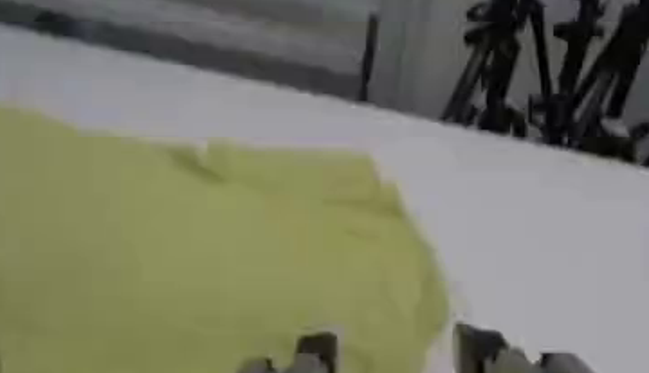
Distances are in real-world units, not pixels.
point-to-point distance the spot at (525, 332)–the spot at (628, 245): 7.3 inches.
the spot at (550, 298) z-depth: 16.4 inches.
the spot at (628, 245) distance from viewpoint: 19.6 inches.
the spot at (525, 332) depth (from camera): 14.9 inches.
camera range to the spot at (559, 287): 17.0 inches.
